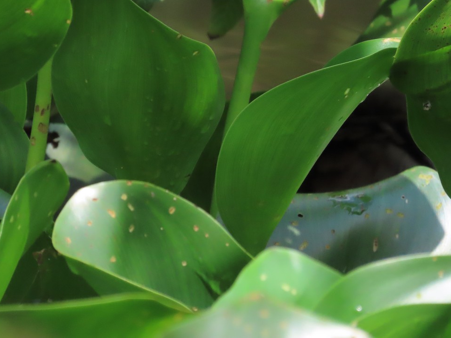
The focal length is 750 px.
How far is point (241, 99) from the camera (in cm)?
38.8
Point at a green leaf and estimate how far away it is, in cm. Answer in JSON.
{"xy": [134, 88], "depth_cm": 34.7}
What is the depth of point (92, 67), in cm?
35.0
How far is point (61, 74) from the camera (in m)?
0.357
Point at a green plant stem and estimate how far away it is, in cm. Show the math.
Position in the image: (245, 68)
Opposite edges: (225, 134), (258, 21)
Span in the image = sqrt((258 - 225)**2 + (134 - 21)**2) = 118 px
Real span ~ 6.0 cm
Depth = focal length * real span / span in the image = 750 * 6.0 / 118 = 38.1 cm
